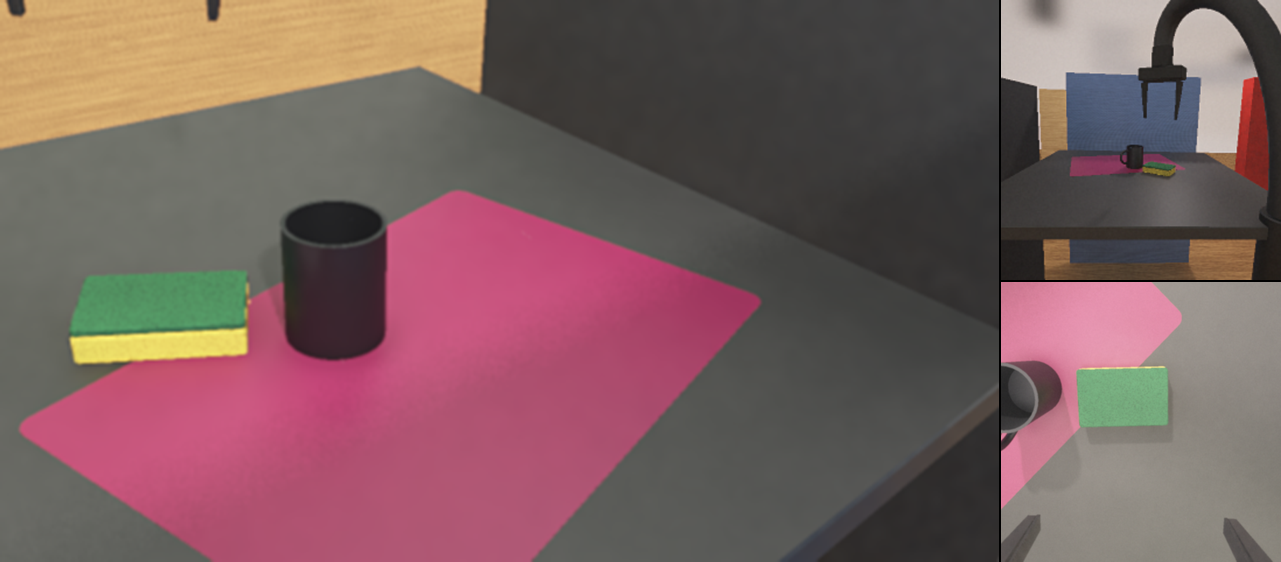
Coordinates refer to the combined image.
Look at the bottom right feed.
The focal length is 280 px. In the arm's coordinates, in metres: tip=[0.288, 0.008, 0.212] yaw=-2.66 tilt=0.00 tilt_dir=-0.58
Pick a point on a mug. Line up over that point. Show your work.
Mug: at (1011, 397)
Spot straight below the gripper: (1135, 430)
Error right in the image: about -0.158 m
Error up in the image: about 0.041 m
Image right, in the arm's axes = (cos(yaw), sin(yaw)) = (cos(-2.66), sin(-2.66)) = (-0.886, -0.463)
Image up, in the arm's axes = (-sin(yaw), cos(yaw)) = (0.463, -0.886)
Move = error right * image right + error up * image up = -0.158 * (-0.886, -0.463) + 0.041 * (0.463, -0.886) = (0.159, 0.037) m
Goal = tip + move = (0.288, 0.008) + (0.159, 0.037) = (0.447, 0.045) m
Length of the move = sqrt(0.159^2 + 0.037^2) = 0.163 m
Lined up already (within 0.02 m)? 0.163 >= 0.02, so no
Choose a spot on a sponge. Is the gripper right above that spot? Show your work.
Sponge: at (1123, 396)
Spot straight below the gripper: (1135, 430)
Error right in the image: about -0.015 m
Error up in the image: about 0.049 m
Image right, in the arm's axes = (cos(yaw), sin(yaw)) = (cos(-2.66), sin(-2.66)) = (-0.886, -0.463)
Image up, in the arm's axes = (-sin(yaw), cos(yaw)) = (0.463, -0.886)
Move = error right * image right + error up * image up = -0.015 * (-0.886, -0.463) + 0.049 * (0.463, -0.886) = (0.036, -0.036) m
Goal = tip + move = (0.288, 0.008) + (0.036, -0.036) = (0.324, -0.028) m
Length of the move = sqrt(0.036^2 + (-0.036)^2) = 0.051 m
Lined up (within 0.02 m)? 0.051 >= 0.02, so no
